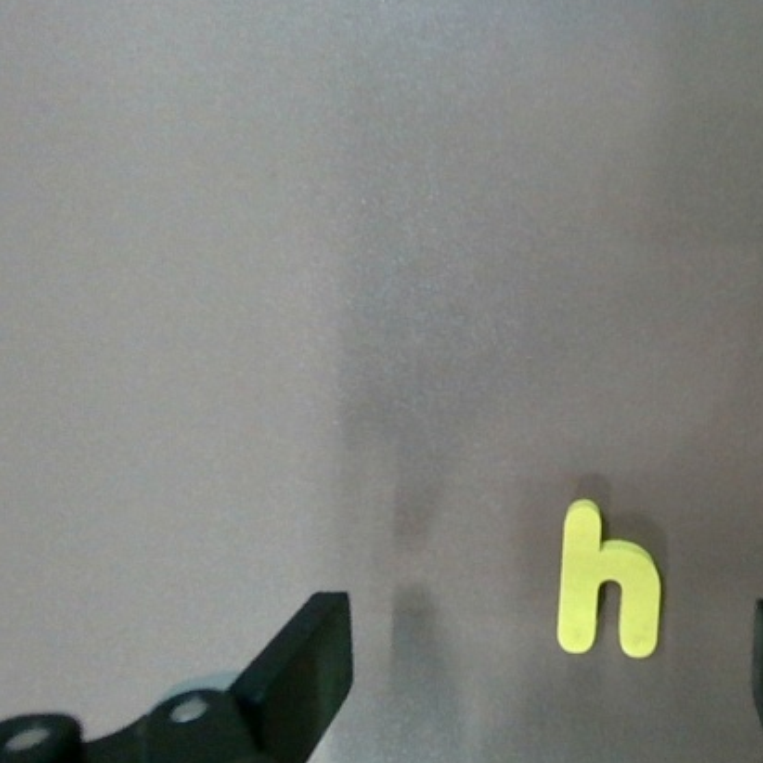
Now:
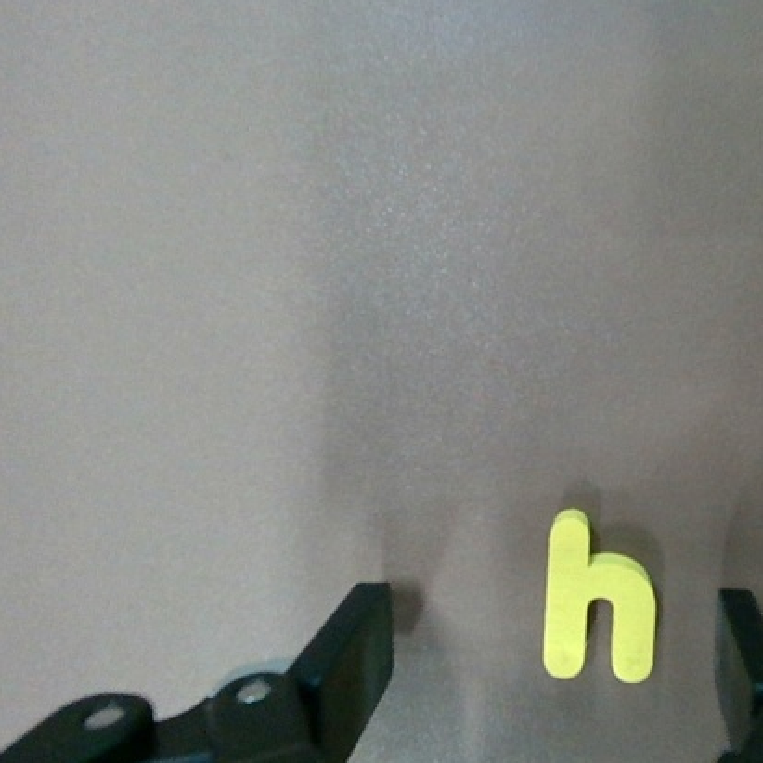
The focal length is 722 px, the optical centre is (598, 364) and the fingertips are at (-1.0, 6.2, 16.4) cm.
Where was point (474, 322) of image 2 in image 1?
[497, 328]
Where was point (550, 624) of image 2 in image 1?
[564, 604]
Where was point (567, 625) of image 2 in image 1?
[580, 604]
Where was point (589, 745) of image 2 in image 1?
[598, 715]
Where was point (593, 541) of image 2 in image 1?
[603, 528]
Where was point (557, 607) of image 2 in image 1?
[571, 588]
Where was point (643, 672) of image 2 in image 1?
[648, 649]
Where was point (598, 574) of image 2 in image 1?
[609, 558]
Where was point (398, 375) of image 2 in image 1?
[427, 376]
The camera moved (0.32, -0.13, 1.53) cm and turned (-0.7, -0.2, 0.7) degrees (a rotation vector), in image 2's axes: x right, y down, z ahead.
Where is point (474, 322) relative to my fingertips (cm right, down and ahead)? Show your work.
Same point in image 1: (497, 328)
Lens distortion: small
With the camera's turn undone = (497, 328) rotated by (0.7, 0.2, -0.7) degrees = (499, 320)
Shift in x = 499 - 474 = 25 px
Pixels from centre = 499 - 598 = -99 px
Depth = (focal length * move right - pixels from centre * move ahead) / shift = (722 * 0.32 - (-99) * 1.53) / 25 = (231.04 - (-151.47)) / 25 = 382.51 / 25 = 15.3 cm
Right of the camera = (x - centre x) * depth / focal length = (474 - 598) * 15.3 / 722 = -2.6 cm
Down from the camera = (y - centre y) * depth / focal length = (322 - 364) * 15.3 / 722 = -0.9 cm
From the fingertips = (right, down, depth) - fingertips = (-2.6, -0.9, 15.3) - (-1.0, 6.2, 16.4) = (-1.6, -7.1, -1.1) cm
Between the fingers? no
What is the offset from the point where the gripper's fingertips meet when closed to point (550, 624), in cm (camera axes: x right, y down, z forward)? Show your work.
Same point in image 1: (564, 604)
Lens distortion: small
With the camera's turn undone = (564, 604) rotated by (0.7, 0.2, -0.7) degrees = (570, 595)
Shift in y = 595 - 624 = -29 px
Pixels from centre = 595 - 364 = 231 px
Depth = (focal length * move down - pixels from centre * move ahead) / shift = (722 * (-0.13) - 231 * 1.53) / (-29) = (-93.86 - 353.43) / (-29) = -447.29 / (-29) = 15.4 cm
Right of the camera = (x - centre x) * depth / focal length = (550 - 598) * 15.4 / 722 = -1.0 cm
Down from the camera = (y - centre y) * depth / focal length = (624 - 364) * 15.4 / 722 = 5.5 cm
From the fingertips = (right, down, depth) - fingertips = (-1.0, 5.5, 15.4) - (-1.0, 6.2, 16.4) = (0.0, -0.7, -1.0) cm
Between the fingers? yes
